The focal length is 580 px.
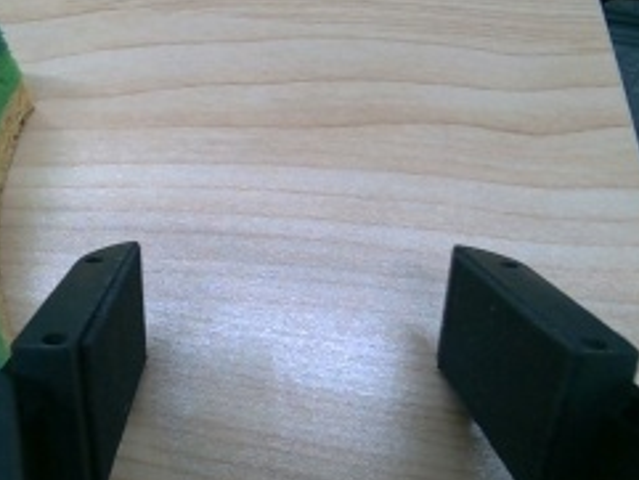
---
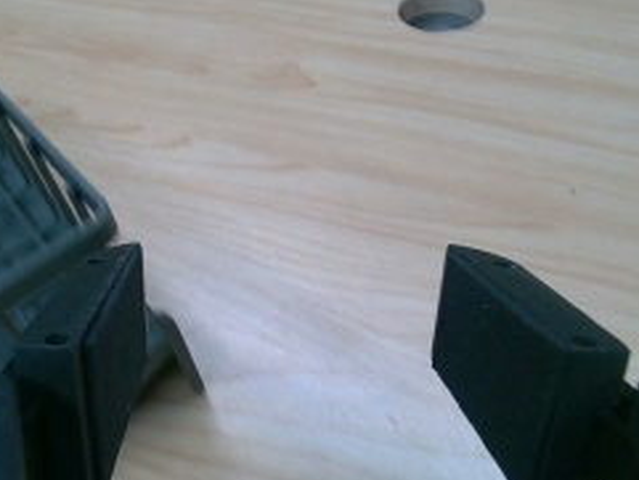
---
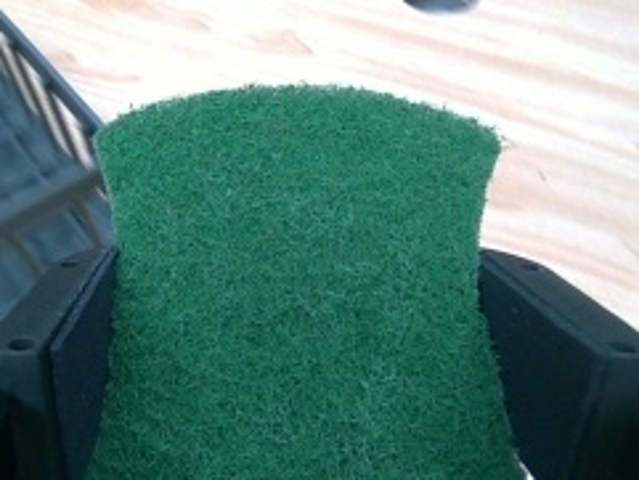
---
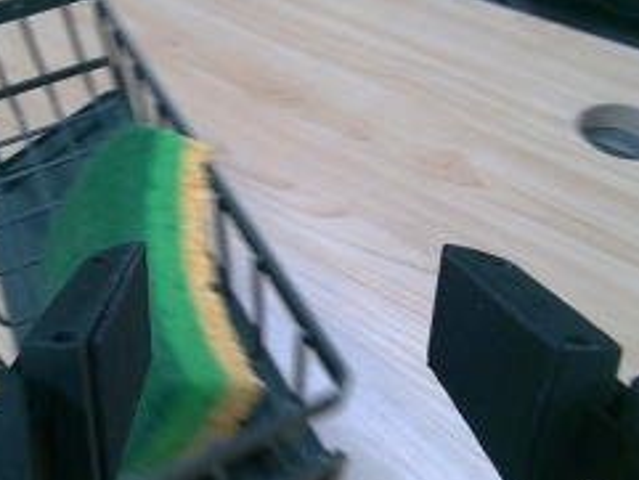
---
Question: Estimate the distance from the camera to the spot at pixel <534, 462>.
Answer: 7.7 cm.

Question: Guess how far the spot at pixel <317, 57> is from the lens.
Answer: 39.7 cm.

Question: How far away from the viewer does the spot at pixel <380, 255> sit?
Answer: 28.9 cm.

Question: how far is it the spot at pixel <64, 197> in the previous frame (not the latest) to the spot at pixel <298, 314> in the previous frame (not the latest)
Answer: 8.2 cm.

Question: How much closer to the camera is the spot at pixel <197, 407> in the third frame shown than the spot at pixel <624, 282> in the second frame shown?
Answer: 15.4 cm.

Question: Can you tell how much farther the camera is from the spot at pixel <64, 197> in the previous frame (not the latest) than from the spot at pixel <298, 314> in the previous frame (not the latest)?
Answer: 5.0 cm.

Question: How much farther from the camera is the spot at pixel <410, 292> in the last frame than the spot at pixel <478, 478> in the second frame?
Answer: 8.7 cm.

